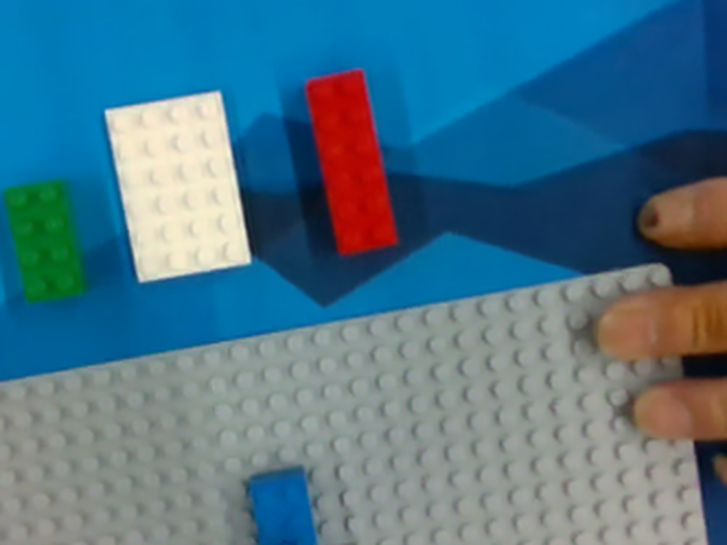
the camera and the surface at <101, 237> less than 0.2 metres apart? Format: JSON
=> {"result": false}
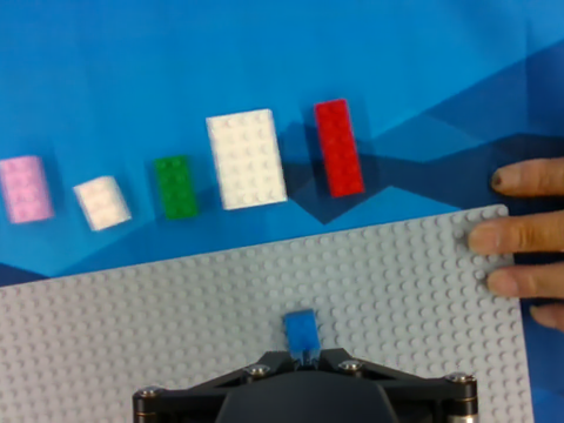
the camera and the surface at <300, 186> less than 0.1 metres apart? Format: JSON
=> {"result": false}
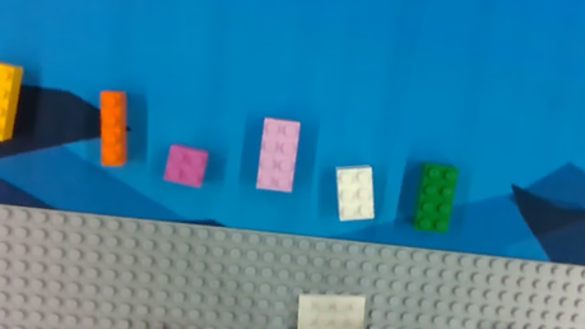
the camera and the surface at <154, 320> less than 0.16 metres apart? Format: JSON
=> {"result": false}
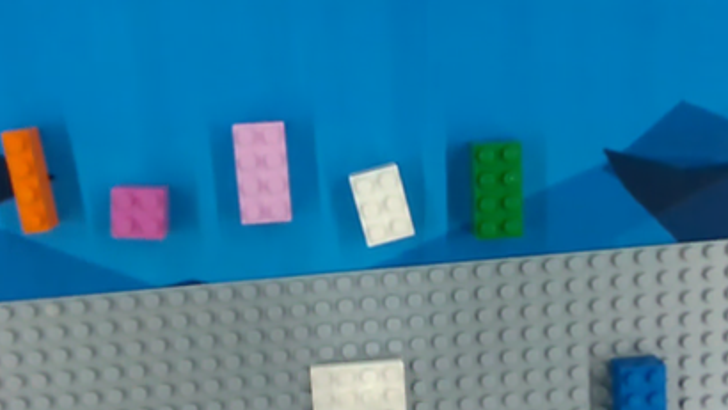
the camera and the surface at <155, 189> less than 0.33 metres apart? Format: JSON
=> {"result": true}
